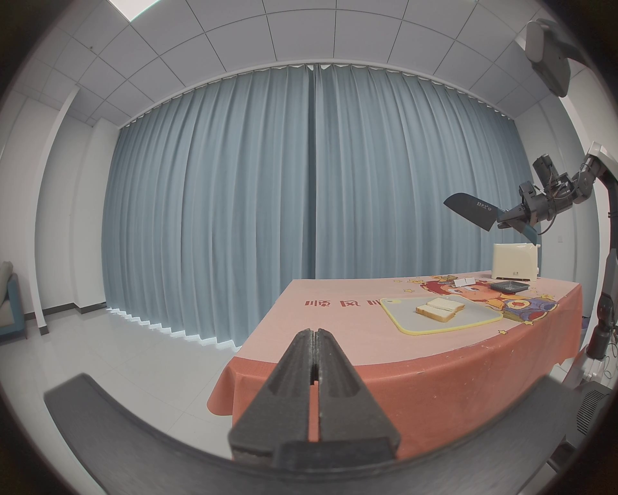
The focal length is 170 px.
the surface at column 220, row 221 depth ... 1.29 meters
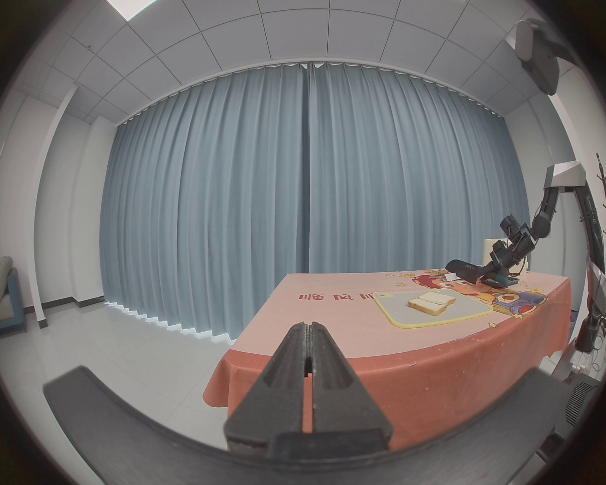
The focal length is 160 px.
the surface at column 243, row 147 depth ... 1.26 meters
